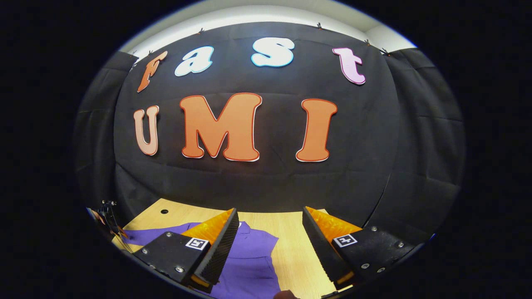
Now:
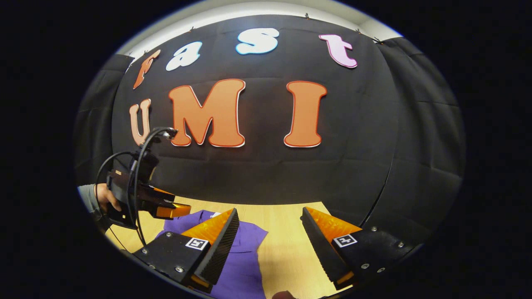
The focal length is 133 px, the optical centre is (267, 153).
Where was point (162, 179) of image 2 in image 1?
[170, 188]
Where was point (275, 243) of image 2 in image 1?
[286, 249]
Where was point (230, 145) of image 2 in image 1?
[244, 160]
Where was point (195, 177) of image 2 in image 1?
[206, 187]
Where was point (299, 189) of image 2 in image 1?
[305, 198]
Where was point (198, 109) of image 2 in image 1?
[212, 122]
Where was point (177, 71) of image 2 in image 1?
[188, 78]
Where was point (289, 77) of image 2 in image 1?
[303, 94]
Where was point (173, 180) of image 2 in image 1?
[182, 189]
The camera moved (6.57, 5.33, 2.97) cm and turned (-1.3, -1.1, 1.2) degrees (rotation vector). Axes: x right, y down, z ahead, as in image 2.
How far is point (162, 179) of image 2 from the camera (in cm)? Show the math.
In image 1: (170, 188)
Lens distortion: too large to triangulate
Estimated depth: about 59.8 cm
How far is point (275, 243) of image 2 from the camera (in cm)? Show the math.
In image 1: (286, 249)
Lens distortion: too large to triangulate
Estimated depth: about 39.7 cm
